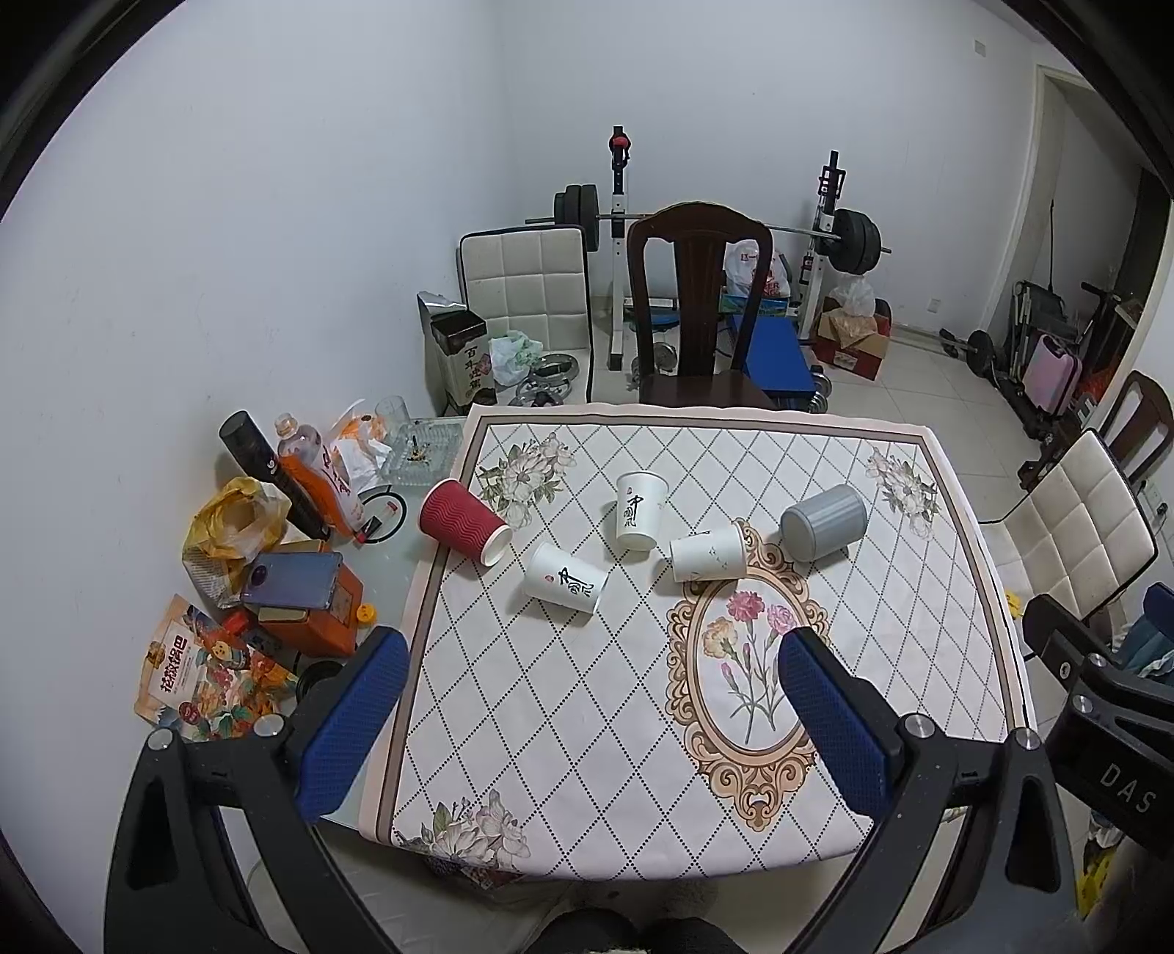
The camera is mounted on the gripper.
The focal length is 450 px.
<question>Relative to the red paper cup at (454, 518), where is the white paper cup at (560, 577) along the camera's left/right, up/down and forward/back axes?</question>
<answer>Right by 13.7 centimeters / down by 6.5 centimeters / back by 4.8 centimeters</answer>
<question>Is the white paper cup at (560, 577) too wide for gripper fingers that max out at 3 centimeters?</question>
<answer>Yes</answer>
